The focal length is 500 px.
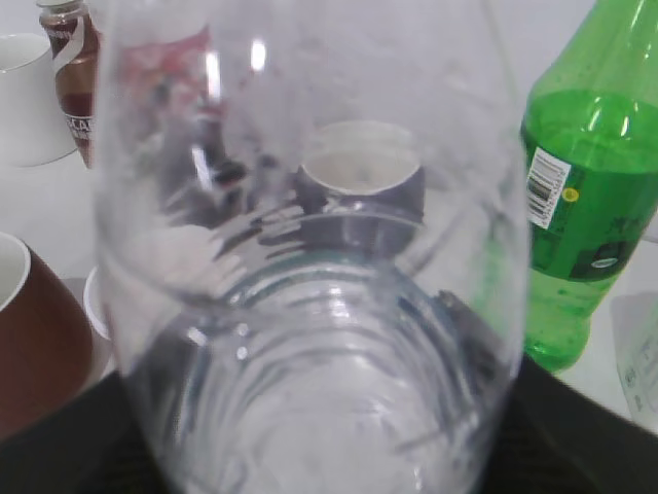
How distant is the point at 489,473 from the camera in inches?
2.94

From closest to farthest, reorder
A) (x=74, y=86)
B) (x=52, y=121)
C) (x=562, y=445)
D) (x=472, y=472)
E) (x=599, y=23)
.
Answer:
1. (x=562, y=445)
2. (x=472, y=472)
3. (x=599, y=23)
4. (x=74, y=86)
5. (x=52, y=121)

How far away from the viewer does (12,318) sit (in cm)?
23.2

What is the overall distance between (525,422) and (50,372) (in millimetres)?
255

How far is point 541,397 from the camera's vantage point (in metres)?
0.076

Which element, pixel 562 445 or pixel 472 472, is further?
pixel 472 472

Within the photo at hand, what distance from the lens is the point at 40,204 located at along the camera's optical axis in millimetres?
414

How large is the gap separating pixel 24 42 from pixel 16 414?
345 mm

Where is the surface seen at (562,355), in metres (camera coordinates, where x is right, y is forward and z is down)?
(0.121, 0.265, 0.066)

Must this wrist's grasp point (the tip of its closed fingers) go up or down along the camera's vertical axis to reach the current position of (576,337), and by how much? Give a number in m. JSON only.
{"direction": "down", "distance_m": 0.030}

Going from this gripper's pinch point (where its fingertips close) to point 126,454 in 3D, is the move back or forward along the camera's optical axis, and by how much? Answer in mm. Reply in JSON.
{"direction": "back", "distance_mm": 57}

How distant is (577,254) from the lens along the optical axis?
0.690 ft

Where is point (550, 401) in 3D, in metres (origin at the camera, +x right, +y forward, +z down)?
(0.032, 0.075, 0.026)

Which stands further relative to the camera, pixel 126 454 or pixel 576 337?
pixel 576 337

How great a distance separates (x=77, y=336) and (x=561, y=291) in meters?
0.250

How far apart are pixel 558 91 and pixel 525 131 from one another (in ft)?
0.069

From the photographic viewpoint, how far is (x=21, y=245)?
0.844ft

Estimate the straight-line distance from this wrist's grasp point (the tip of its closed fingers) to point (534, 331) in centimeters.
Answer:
17.3

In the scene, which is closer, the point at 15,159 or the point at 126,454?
the point at 126,454

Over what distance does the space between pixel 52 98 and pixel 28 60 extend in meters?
0.056

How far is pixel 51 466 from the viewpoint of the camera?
0.198ft

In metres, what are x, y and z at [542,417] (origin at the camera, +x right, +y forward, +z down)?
(0.029, 0.071, 0.026)

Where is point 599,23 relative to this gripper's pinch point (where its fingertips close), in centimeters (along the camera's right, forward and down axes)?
(9.4, 5.4, -9.6)

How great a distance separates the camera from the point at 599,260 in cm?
21.1

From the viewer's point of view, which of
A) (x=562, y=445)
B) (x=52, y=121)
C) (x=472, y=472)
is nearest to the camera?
(x=562, y=445)

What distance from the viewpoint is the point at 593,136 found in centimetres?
18.3
